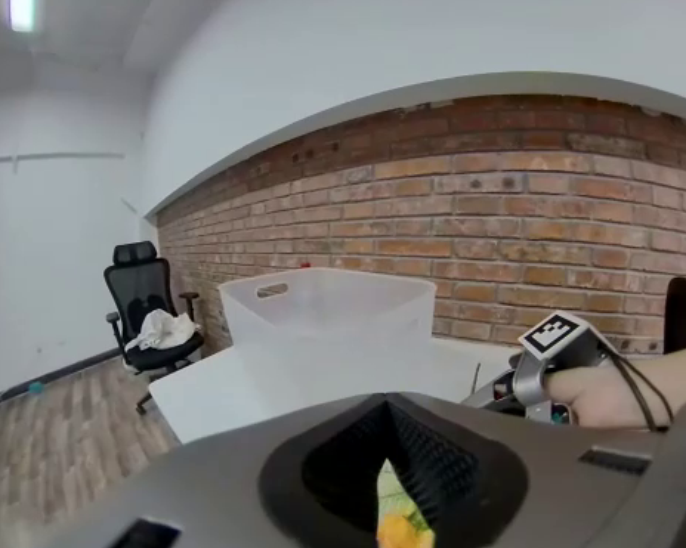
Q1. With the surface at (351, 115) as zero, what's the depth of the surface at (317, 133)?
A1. ~15.2 centimeters

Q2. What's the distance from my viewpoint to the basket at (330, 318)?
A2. ~55.6 centimeters

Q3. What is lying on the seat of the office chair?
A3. A crumpled white cloth

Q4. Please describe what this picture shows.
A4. A wide-angle view from a gripper shows a white container with a handle opening on a white table, with a brick wall behind it, an office chair to the left, and a person's hand holding a device with a square marker on the right.

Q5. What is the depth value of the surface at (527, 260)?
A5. ~44.5 centimeters

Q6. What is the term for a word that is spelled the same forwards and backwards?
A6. Such a word is called a palindrome.

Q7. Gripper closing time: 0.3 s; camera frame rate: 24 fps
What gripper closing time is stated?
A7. The stated gripper closing time is 0.3 s.

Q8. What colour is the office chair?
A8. Black

